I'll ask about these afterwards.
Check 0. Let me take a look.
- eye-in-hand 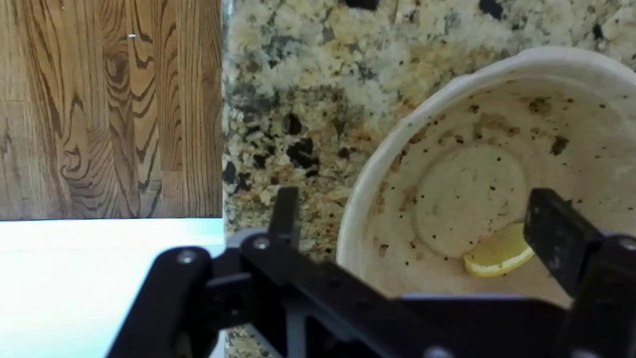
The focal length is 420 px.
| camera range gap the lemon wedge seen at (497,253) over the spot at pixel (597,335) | 0.211 metres |
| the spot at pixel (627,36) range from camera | 0.260 metres |
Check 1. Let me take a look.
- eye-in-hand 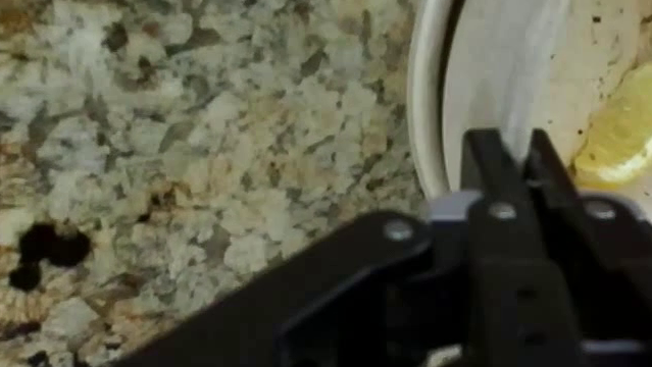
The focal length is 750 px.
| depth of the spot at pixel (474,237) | 0.120 metres |
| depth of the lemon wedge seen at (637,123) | 0.264 metres |
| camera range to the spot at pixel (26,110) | 0.232 metres |
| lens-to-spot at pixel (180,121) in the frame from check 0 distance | 1.135 metres |
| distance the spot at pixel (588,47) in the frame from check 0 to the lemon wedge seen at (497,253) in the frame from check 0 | 0.145 metres |
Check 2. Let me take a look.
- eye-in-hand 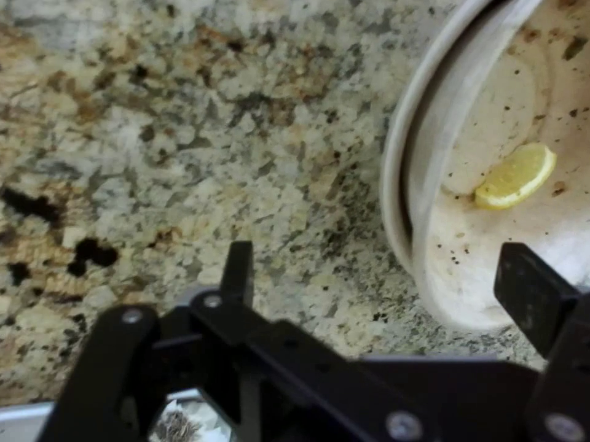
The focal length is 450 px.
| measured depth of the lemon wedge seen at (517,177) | 0.279 metres |
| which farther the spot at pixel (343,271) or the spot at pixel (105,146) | the spot at pixel (343,271) |
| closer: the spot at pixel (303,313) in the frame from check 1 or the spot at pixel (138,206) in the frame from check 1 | the spot at pixel (303,313) in the frame from check 1 |
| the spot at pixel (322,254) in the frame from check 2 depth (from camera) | 0.300 metres |
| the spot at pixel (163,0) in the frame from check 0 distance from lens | 1.032 metres |
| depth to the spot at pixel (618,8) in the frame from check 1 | 0.265 metres |
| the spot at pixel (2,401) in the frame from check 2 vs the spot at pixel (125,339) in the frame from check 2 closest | the spot at pixel (125,339) in the frame from check 2 |
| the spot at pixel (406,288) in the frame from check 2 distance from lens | 0.342 metres |
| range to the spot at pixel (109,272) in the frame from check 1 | 0.272 metres |
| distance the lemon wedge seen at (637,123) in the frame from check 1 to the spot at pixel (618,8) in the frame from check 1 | 0.043 metres |
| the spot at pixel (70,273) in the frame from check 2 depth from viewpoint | 0.251 metres |
